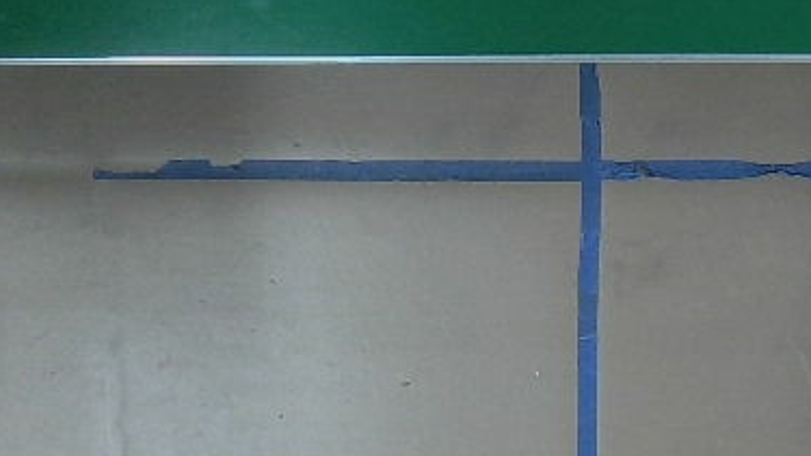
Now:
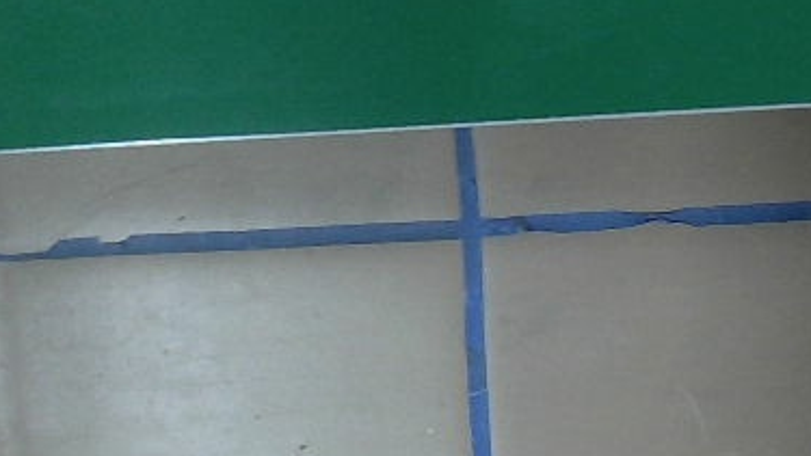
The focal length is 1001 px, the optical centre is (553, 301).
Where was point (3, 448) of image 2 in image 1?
[98, 371]
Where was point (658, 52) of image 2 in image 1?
out of view
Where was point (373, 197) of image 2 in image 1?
[494, 134]
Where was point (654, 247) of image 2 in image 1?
[774, 199]
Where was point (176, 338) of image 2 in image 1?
[284, 267]
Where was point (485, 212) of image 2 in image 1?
[606, 155]
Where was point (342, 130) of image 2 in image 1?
[494, 57]
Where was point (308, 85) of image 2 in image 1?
[462, 8]
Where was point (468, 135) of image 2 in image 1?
[594, 74]
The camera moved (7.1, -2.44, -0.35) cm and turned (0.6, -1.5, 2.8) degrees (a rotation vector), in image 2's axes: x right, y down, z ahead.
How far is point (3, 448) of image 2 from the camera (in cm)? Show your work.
In image 1: (98, 371)
Lens distortion: small
With the camera's turn undone = (98, 371) rotated by (-0.6, 1.5, -2.8) degrees = (133, 402)
Shift in x = 133 - 3 = 130 px
Pixels from centre = 133 - 553 = -420 px
Depth = (focal length · move right - pixels from centre · move ahead) / shift = (1001 · 7.1 - (-420) · (-0.35)) / 130 = (7107.1 - 147) / 130 = 6960.1 / 130 = 53.5 cm
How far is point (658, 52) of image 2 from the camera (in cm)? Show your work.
In image 1: out of view, so can't triangulate
Depth ≈ 41.9 cm
